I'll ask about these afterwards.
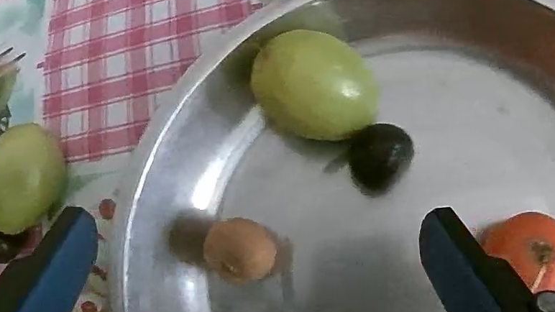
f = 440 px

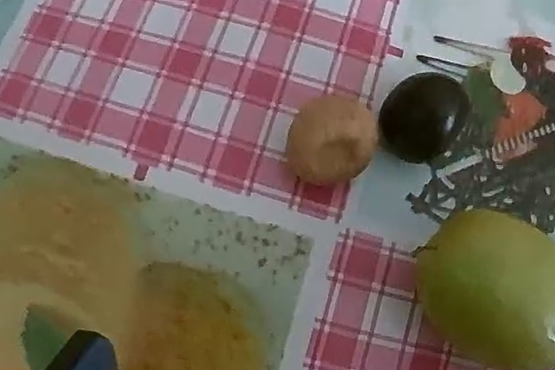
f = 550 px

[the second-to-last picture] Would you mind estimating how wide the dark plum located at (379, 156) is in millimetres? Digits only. 27
